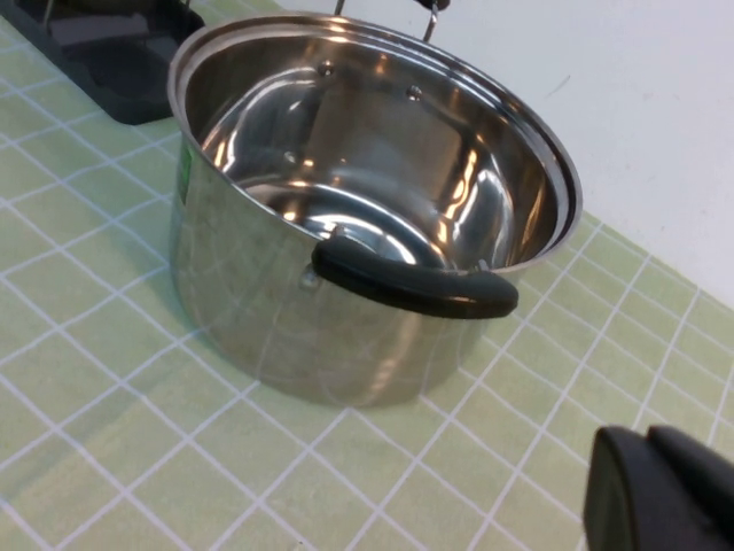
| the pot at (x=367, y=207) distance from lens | 52.9 centimeters |
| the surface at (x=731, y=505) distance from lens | 9.0 centimeters |
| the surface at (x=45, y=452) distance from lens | 33.1 centimeters |
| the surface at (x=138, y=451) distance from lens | 34.6 centimeters |
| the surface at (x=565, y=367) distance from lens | 48.7 centimeters |
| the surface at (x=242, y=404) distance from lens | 38.2 centimeters |
